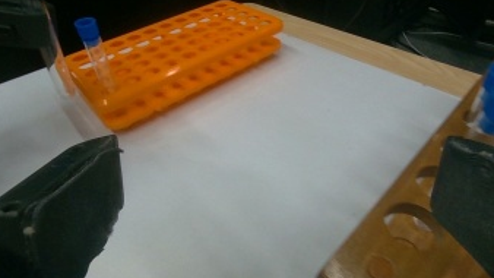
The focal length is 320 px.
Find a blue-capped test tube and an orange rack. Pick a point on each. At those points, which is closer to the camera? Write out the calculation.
Blue-capped test tube: at (85, 24), depth ~ 26.0 cm
Orange rack: at (171, 59), depth ~ 33.9 cm
Comparison: 26.0 < 33.9
Closer to the camera: blue-capped test tube
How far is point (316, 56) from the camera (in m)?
0.415
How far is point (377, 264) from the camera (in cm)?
12.3
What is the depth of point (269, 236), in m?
0.229
